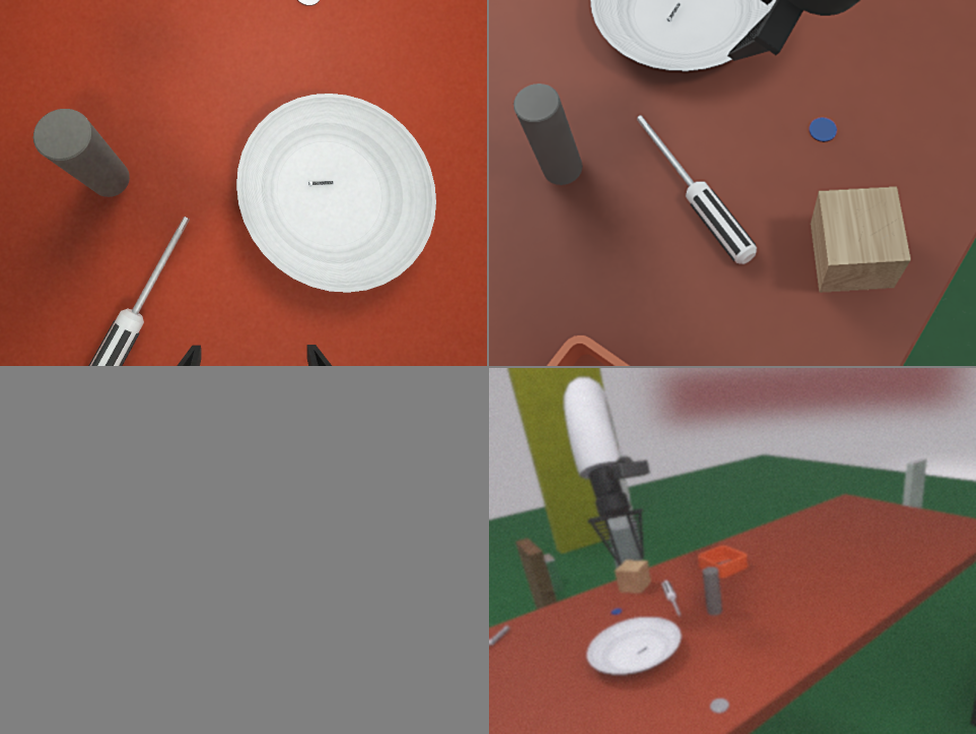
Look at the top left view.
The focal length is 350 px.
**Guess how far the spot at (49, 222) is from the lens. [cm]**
26.2

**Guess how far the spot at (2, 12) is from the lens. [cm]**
30.2

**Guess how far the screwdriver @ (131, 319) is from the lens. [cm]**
23.3

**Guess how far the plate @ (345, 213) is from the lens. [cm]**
27.7

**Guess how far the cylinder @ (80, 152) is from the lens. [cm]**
18.6

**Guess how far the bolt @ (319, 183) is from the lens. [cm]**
27.8

